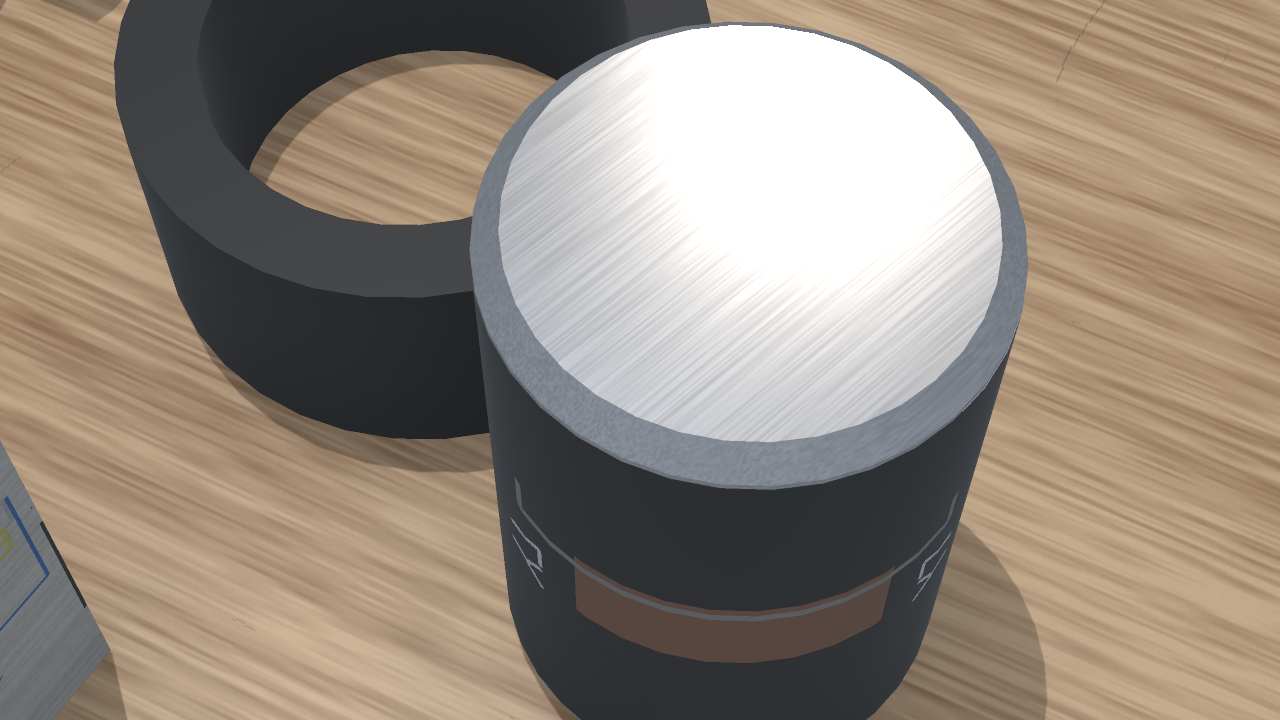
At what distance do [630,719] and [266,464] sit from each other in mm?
88

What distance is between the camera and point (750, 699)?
0.324 m

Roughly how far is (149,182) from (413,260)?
48 millimetres

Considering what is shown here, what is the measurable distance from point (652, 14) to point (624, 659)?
0.120 m

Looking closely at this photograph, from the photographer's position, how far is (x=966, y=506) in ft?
1.249

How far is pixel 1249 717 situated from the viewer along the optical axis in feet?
1.183

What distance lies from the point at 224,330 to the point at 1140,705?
17.3cm

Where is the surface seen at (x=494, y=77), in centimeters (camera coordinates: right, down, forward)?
(-2.9, -5.7, 43.0)

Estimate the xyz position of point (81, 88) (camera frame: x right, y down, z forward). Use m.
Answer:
(-0.112, -0.055, 0.428)

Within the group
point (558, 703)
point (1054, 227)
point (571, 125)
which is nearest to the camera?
point (571, 125)

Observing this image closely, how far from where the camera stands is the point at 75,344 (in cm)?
39.7

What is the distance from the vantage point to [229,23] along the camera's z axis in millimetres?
388

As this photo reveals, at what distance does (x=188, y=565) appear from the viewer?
0.374m

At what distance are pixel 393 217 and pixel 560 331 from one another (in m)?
0.149

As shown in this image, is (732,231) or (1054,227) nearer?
(732,231)

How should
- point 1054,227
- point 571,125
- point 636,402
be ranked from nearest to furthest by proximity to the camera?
point 636,402 < point 571,125 < point 1054,227

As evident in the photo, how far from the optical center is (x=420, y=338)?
1.171ft

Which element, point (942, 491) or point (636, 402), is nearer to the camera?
point (636, 402)

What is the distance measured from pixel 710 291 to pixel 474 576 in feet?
0.383

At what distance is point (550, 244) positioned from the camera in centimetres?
27.7

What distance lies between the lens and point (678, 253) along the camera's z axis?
0.276m

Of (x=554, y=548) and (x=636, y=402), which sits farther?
(x=554, y=548)

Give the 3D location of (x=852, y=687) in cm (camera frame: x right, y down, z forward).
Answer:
(3.3, 5.1, 33.4)
